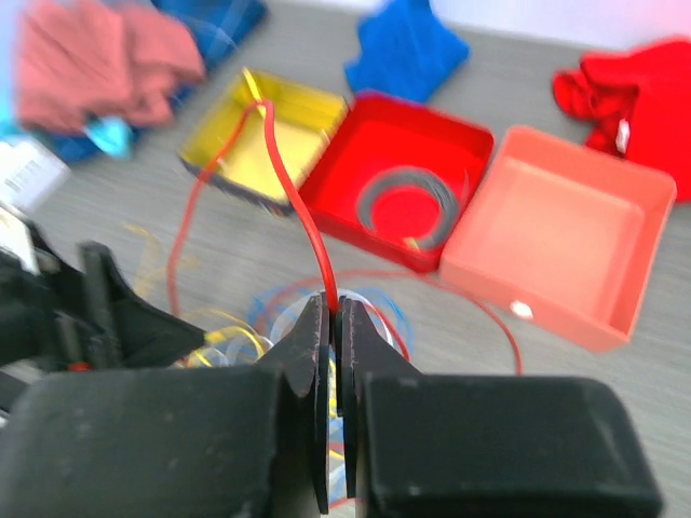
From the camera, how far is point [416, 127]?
0.556 m

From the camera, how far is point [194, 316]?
0.498 m

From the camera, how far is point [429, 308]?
0.474 m

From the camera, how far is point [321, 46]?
0.664 m

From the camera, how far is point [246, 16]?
0.668 m

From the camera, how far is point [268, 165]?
0.574 m

